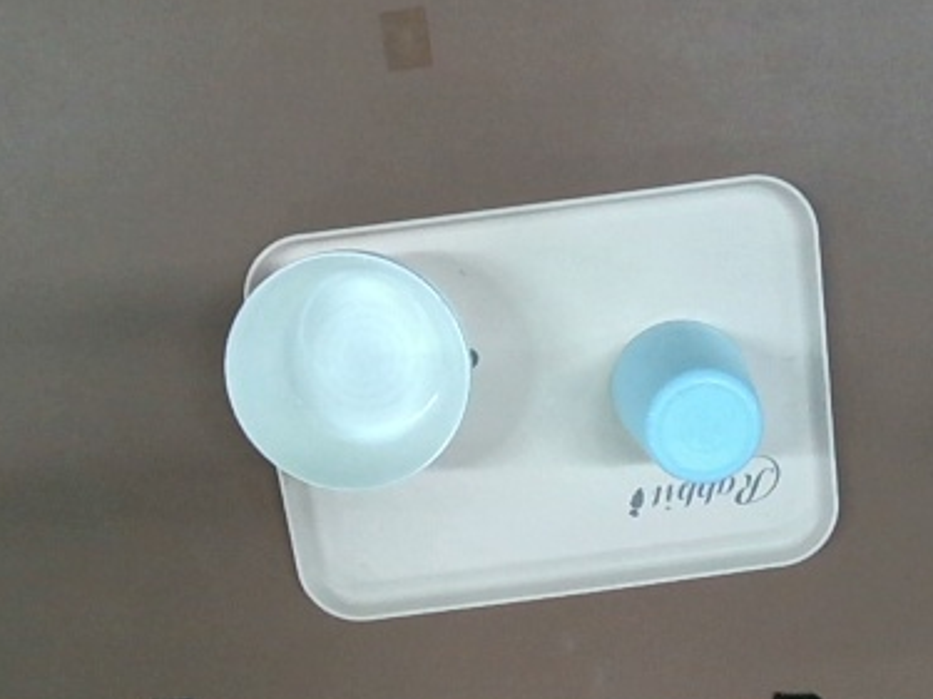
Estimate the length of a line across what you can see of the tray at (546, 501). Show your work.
True span ≈ 22.2 cm
Edge pixels: (525, 208), (575, 592)
Span in pixels = √((575 - 525)² + (592 - 208)²) = 387 px
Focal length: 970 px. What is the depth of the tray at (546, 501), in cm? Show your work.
Distance = focal length × true span / span in pixels = 970 × 22.2 / 387 = 55.6 cm
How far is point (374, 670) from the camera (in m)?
0.570
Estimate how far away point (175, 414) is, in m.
0.538
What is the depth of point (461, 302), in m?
0.527
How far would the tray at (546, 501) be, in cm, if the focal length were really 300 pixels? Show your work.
Distance = focal length × true span / span in pixels = 300 × 22.2 / 387 = 17.2 cm
